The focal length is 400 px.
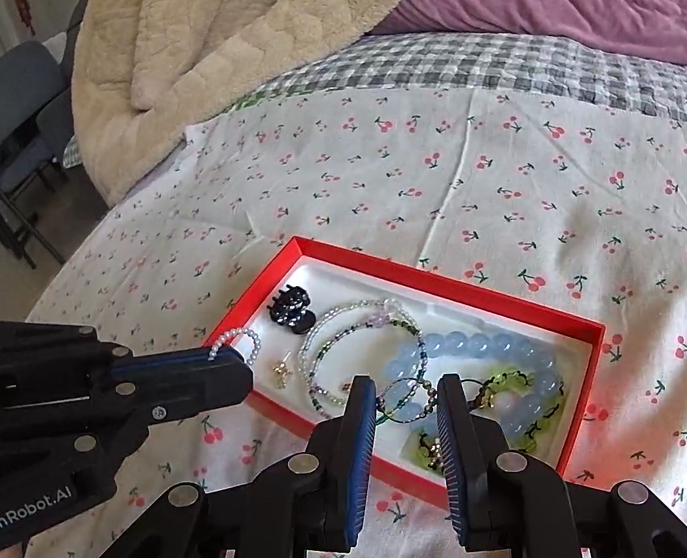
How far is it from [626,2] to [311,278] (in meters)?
0.544

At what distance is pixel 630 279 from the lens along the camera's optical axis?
0.195 metres

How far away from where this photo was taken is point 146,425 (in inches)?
4.46

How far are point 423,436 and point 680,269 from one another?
0.605 ft

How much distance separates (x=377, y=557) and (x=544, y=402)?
4.31 inches

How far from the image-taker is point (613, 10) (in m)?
0.349

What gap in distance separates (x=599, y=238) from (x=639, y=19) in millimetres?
398

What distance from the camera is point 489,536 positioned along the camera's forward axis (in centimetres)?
6.2

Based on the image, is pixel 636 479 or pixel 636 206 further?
pixel 636 206

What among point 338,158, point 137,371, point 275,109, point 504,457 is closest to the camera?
point 504,457

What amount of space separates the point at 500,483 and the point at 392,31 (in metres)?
0.639

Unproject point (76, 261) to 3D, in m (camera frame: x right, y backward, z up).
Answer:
(-0.375, -0.466, 0.025)

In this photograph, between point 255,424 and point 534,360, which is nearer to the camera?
point 534,360

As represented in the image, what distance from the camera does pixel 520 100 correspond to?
29.8 centimetres

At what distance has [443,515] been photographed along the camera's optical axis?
0.162 metres

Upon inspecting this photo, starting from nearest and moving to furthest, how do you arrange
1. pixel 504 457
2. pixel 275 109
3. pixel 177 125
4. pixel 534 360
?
pixel 504 457 → pixel 534 360 → pixel 275 109 → pixel 177 125

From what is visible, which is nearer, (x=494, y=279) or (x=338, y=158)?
(x=494, y=279)

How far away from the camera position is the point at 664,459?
12.6 cm

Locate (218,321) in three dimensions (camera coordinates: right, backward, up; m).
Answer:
(-0.091, -0.278, -0.030)

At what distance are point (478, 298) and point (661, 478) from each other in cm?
12.8

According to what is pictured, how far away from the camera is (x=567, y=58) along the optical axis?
347 millimetres

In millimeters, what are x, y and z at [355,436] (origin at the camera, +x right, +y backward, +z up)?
(2, -91, -38)

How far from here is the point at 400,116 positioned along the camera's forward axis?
1.157 ft
